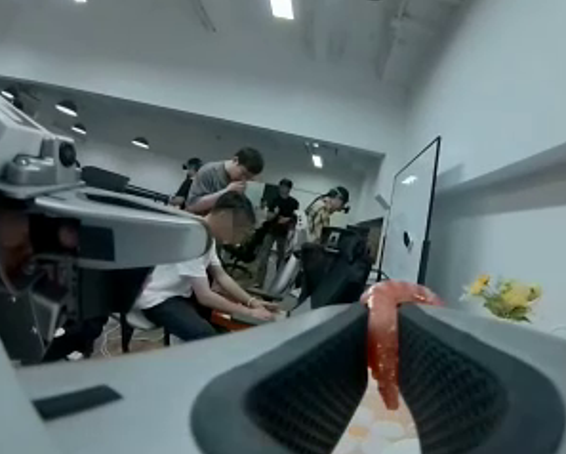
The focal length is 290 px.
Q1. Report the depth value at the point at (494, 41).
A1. 97.2 cm

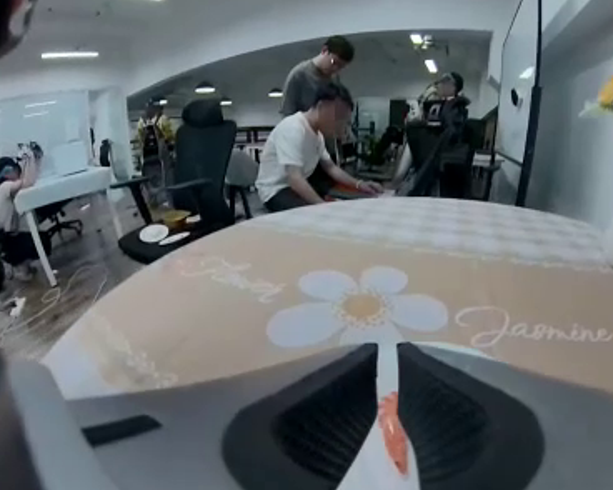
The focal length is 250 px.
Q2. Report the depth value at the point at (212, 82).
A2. 651.8 cm

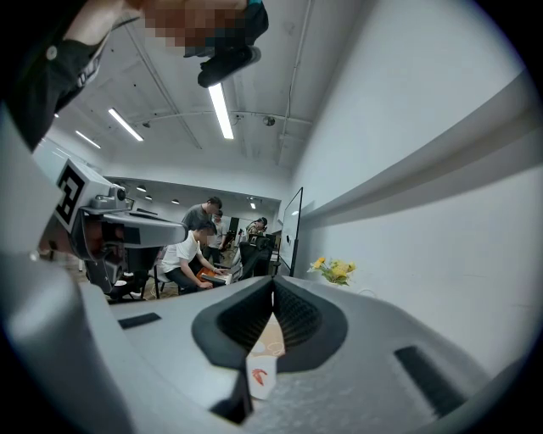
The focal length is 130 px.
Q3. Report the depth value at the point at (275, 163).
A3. 361.6 cm

